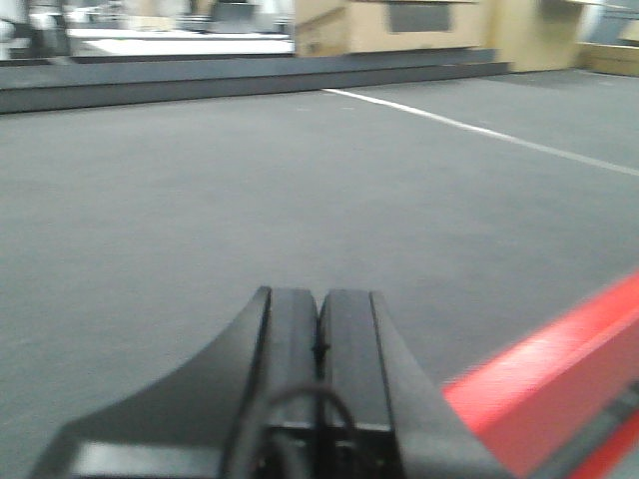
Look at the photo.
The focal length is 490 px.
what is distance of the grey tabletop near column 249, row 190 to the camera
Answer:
approx. 607 mm
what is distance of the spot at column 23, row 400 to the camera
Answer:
approx. 282 mm
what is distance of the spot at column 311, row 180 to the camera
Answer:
approx. 642 mm
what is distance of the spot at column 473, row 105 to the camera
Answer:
approx. 1107 mm
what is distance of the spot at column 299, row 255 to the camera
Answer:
approx. 452 mm
